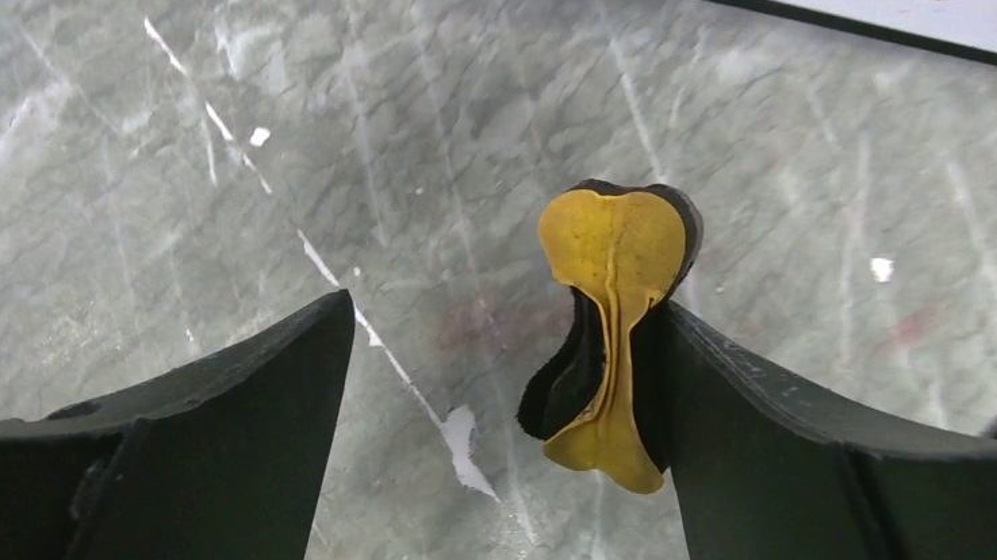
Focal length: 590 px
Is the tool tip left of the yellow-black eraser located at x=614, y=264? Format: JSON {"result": true}
